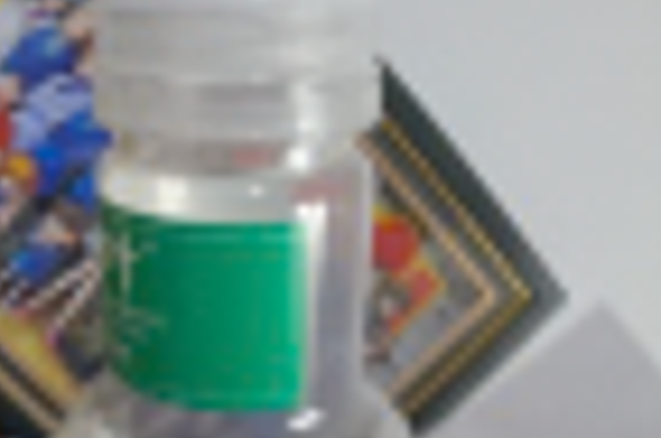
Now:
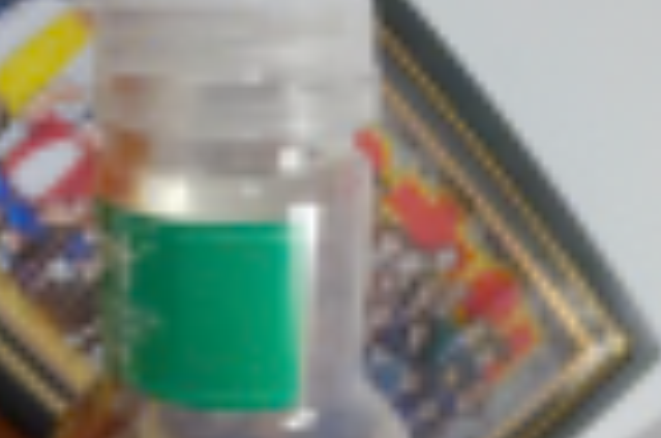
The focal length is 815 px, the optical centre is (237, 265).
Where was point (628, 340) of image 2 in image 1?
[530, 287]
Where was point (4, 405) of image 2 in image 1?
out of view
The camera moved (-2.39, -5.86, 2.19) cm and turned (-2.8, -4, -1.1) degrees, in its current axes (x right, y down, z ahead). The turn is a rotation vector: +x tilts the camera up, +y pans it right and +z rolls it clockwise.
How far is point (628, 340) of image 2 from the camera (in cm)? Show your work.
In image 1: (530, 287)
Lens distortion: too large to triangulate
Estimated depth ≈ 49.7 cm
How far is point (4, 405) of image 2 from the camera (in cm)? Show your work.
In image 1: out of view, so can't triangulate
Estimated depth ≈ 48.2 cm
